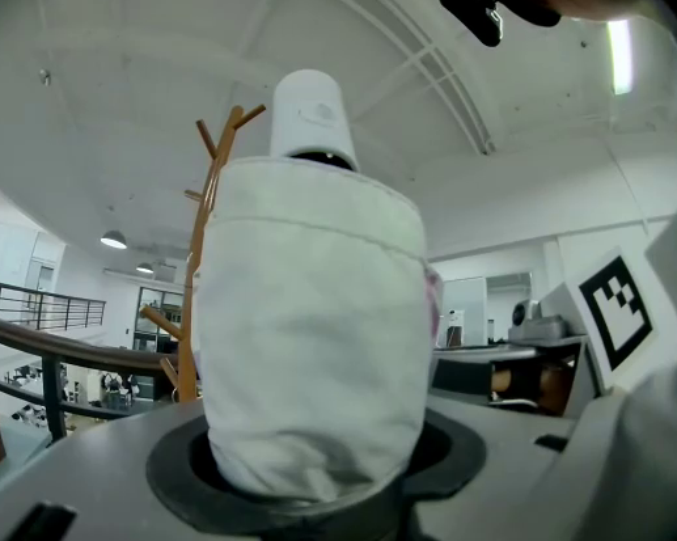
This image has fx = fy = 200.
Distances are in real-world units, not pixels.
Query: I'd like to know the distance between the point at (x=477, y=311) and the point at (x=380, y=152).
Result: approx. 11.7 feet
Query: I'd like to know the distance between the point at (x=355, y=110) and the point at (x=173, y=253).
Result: approx. 20.5 feet
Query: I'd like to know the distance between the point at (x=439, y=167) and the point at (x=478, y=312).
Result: approx. 9.6 feet
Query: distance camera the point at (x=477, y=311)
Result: approx. 12.2 feet
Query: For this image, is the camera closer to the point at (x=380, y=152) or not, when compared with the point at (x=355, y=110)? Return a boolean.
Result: false
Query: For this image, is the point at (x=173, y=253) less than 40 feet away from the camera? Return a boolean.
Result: true
